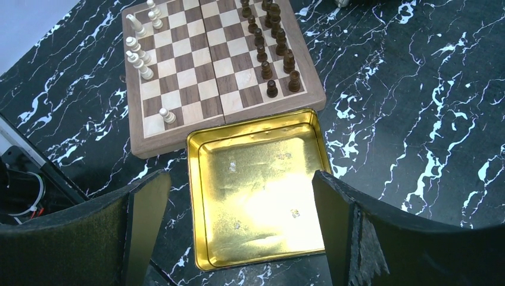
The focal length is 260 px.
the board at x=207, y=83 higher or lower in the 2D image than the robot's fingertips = higher
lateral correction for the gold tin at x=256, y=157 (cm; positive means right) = +1.5
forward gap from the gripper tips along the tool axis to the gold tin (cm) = 13.7
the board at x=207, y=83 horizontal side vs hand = left
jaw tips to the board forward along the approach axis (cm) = 23.8
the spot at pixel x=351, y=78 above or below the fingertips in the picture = above
